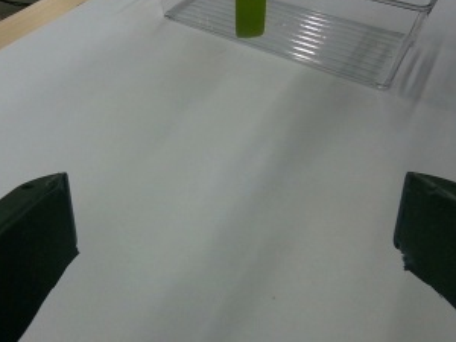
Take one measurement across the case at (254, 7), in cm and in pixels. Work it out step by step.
True span ≈ 1.3 cm
Endpoints: (236, 7), (265, 7)
Span in pixels = 265 - 236 = 29 px
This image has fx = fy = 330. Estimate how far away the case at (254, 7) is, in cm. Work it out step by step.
Distance from the camera = focal length × true span / span in pixels = 330 × 1.3 / 29 = 14.8 cm
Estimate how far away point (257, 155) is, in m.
0.252
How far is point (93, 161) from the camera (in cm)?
25.3
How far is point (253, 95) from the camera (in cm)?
29.5
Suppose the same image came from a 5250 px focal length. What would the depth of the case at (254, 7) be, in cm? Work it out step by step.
Distance from the camera = focal length × true span / span in pixels = 5250 × 1.3 / 29 = 235.3 cm
